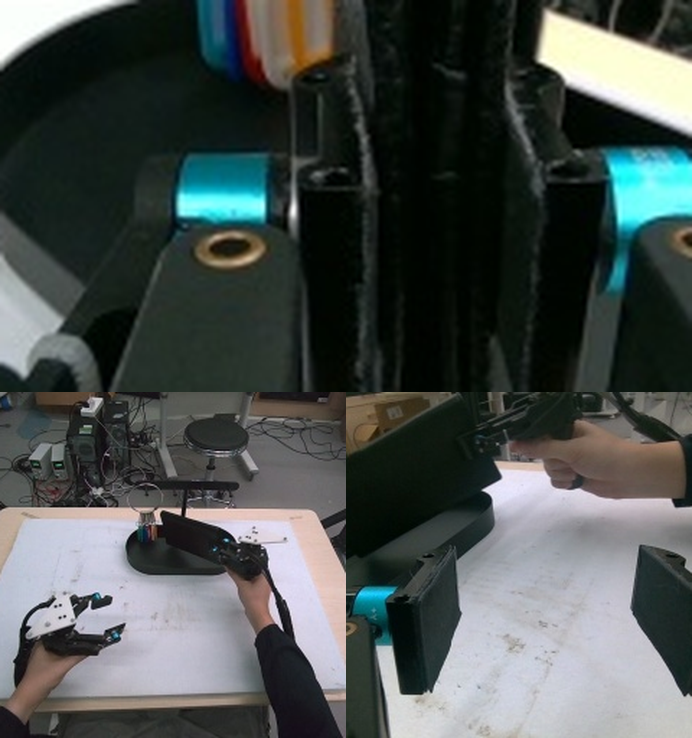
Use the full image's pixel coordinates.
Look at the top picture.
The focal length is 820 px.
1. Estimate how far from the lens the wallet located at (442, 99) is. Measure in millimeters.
90 millimeters
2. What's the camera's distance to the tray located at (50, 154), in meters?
0.284 meters
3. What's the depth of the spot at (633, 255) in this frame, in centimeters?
7.6 centimeters
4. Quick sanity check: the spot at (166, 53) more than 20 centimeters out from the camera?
yep
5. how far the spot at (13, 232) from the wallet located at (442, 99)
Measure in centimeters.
16.6 centimeters
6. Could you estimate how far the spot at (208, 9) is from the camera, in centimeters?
29.4 centimeters
